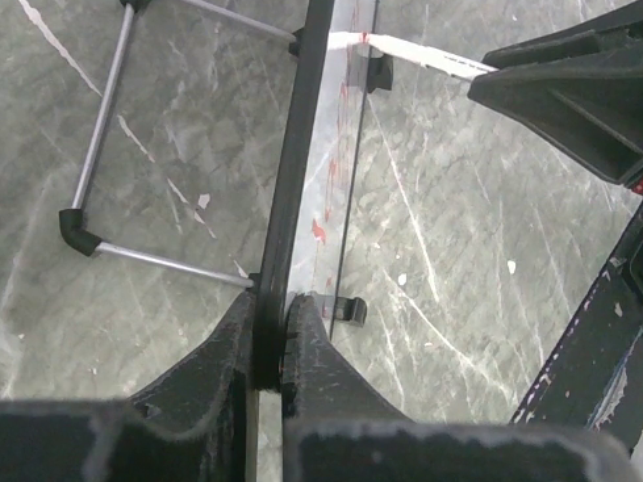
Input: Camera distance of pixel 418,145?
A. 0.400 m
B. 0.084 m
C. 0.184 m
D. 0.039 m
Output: A
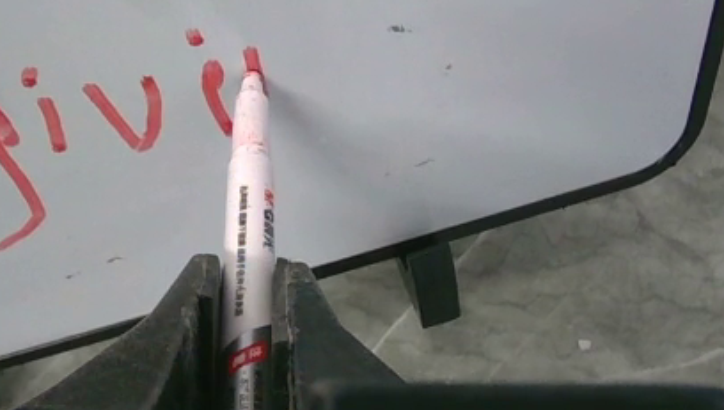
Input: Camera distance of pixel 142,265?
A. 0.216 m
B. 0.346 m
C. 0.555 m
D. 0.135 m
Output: A
